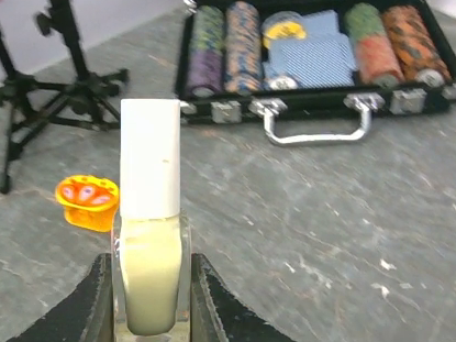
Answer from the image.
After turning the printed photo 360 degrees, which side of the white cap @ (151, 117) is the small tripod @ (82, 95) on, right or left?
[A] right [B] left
B
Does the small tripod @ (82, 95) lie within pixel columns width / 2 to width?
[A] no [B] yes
A
